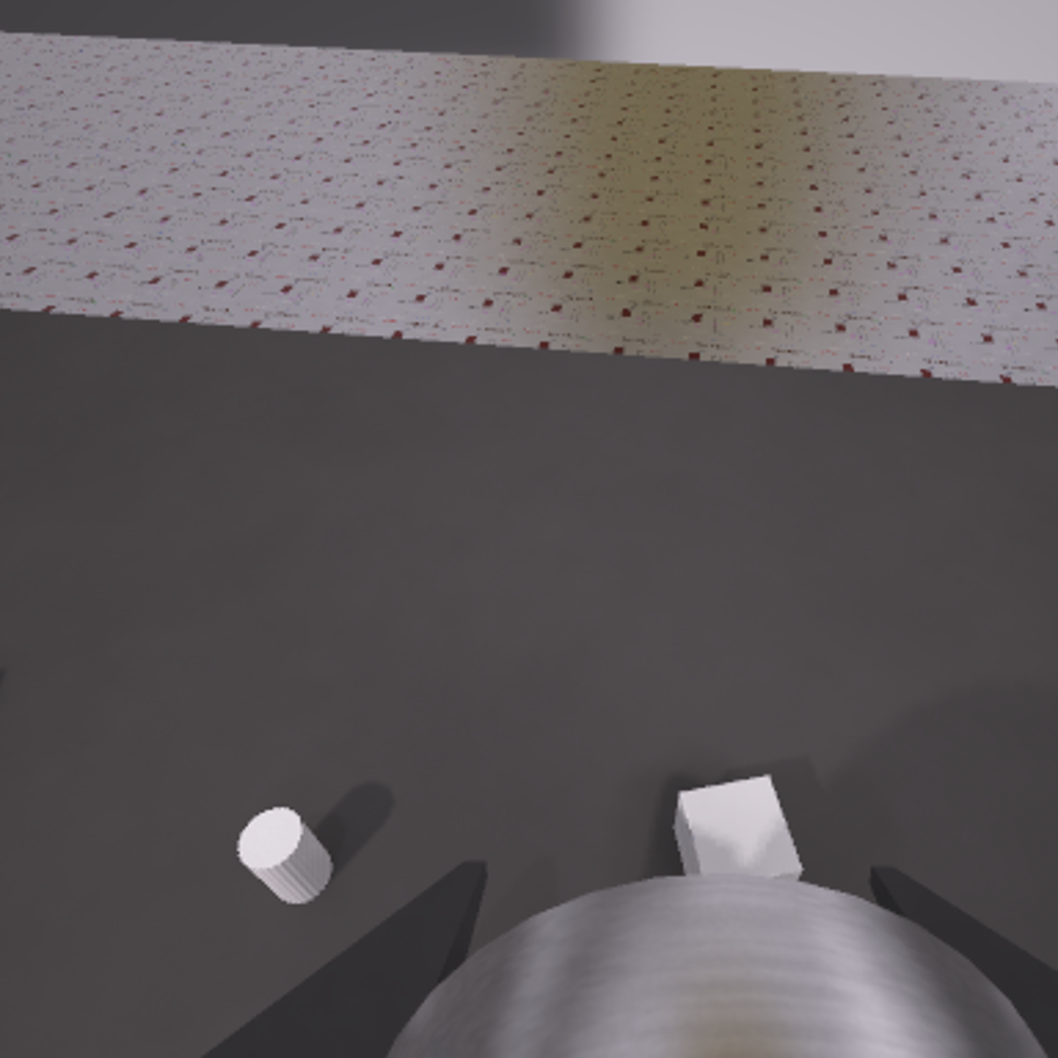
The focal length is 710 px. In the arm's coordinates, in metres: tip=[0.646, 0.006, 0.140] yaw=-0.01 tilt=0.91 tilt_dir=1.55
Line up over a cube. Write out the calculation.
Cube: pixel (734, 830)
Spot straight below the gripper: (660, 958)
Offset right in the image ≈ 0.019 m
Offset up in the image ≈ 0.024 m
Image right, in the arm's axes = (cos(yaw), sin(yaw)) = (cos(-0.01), sin(-0.01)) = (1.000, -0.010)
Image up, in the arm's axes = (-sin(yaw), cos(yaw)) = (0.010, 1.000)
Move = offset right × image right + offset up × image up = 0.019 × (1.000, -0.010) + 0.024 × (0.010, 1.000) = (0.019, 0.024) m
New position = tip + move = (0.646, 0.006) + (0.019, 0.024) = (0.665, 0.030) m
Length of the move = √(0.019² + 0.024²) = 0.031 m
Already lined up (within 0.02 m)? 0.031 ≥ 0.02, so no
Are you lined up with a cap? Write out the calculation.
Cap: pixel (285, 855)
Spot straight below the gripper: (660, 958)
Offset right in the image ≈ -0.097 m
Offset up in the image ≈ 0.016 m
Image right, in the arm's axes = (cos(yaw), sin(yaw)) = (cos(-0.01), sin(-0.01)) = (1.000, -0.010)
Image up, in the arm's axes = (-sin(yaw), cos(yaw)) = (0.010, 1.000)
Move = offset right × image right + offset up × image up = -0.097 × (1.000, -0.010) + 0.016 × (0.010, 1.000) = (-0.097, 0.017) m
New position = tip + move = (0.646, 0.006) + (-0.097, 0.017) = (0.549, 0.023) m
Length of the move = √((-0.097)² + 0.017²) = 0.098 m
Lined up (within 0.02 m)? 0.098 ≥ 0.02, so no
